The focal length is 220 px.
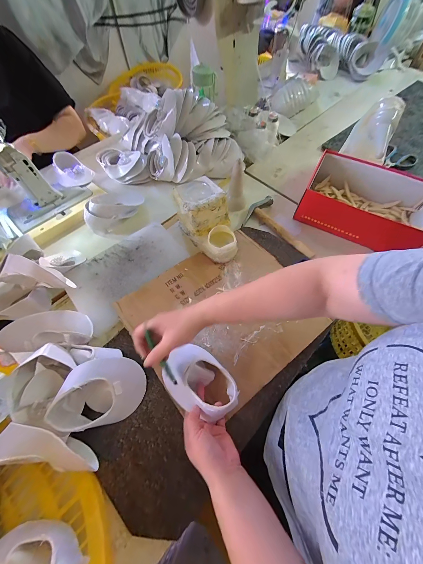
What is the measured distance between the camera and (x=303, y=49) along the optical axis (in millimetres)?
1178

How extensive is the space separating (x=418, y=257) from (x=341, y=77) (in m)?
1.46

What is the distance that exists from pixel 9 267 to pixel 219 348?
0.46m

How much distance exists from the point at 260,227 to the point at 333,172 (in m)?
0.31

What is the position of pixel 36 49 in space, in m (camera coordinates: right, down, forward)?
(-1.137, -1.511, 1.427)

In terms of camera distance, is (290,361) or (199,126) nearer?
(290,361)

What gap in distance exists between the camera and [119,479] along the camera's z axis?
1.254ft

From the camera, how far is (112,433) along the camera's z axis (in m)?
0.41

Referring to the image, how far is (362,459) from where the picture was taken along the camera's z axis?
191mm

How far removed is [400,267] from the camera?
234 millimetres

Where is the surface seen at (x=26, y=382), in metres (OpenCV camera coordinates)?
(-0.342, 0.186, 0.406)

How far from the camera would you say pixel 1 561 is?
307 millimetres

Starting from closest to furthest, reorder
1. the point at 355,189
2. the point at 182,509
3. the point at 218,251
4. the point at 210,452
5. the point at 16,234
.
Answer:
the point at 210,452
the point at 182,509
the point at 218,251
the point at 16,234
the point at 355,189

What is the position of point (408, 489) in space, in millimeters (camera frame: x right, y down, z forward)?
(141, 148, 157)

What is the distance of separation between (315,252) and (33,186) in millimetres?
835

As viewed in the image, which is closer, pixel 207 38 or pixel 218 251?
pixel 218 251

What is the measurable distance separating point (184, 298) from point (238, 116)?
653 millimetres

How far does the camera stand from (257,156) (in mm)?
756

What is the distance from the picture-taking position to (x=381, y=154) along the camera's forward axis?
1.843 feet

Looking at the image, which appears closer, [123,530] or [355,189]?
[123,530]

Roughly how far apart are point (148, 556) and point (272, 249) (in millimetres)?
651

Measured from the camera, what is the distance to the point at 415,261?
8.89 inches

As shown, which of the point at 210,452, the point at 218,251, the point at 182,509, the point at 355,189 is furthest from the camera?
the point at 355,189
